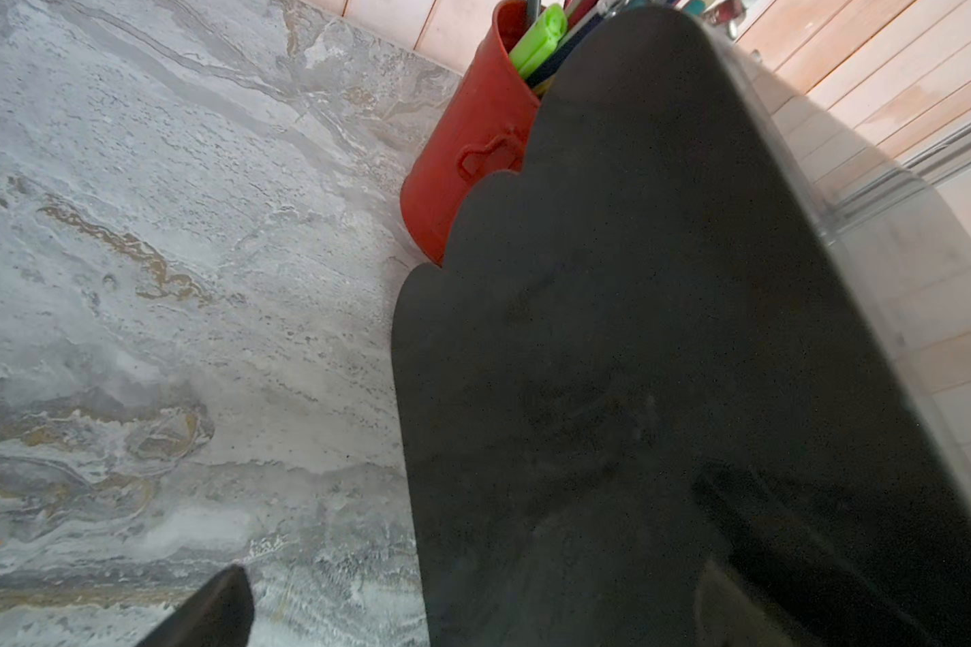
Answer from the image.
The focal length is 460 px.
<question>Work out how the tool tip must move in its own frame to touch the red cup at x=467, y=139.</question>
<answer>My fingers reach the red cup at x=467, y=139 once I move 3 mm to the left, 61 mm up and 183 mm forward.</answer>
